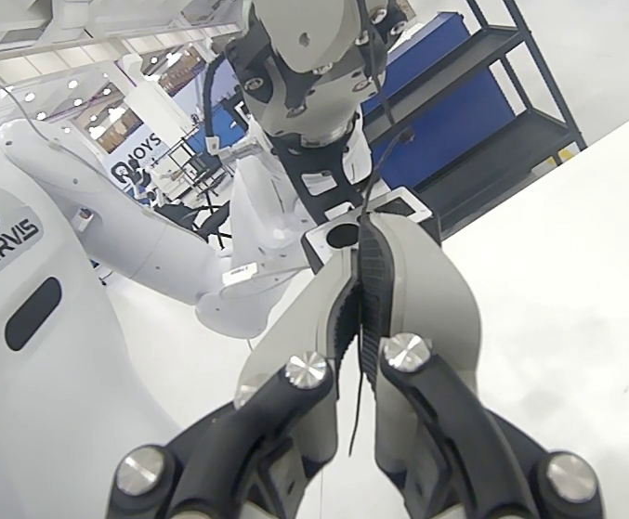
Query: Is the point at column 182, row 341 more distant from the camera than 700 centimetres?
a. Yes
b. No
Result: b
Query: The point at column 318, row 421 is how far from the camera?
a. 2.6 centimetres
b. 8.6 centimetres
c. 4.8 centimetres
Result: b
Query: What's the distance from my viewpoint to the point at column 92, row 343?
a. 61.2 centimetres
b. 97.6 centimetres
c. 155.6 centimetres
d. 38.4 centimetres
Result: d
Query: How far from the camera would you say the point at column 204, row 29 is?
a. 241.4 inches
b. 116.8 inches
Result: a
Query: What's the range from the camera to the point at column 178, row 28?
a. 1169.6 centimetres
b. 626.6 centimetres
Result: b
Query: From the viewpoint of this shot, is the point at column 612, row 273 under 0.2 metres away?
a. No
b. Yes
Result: a
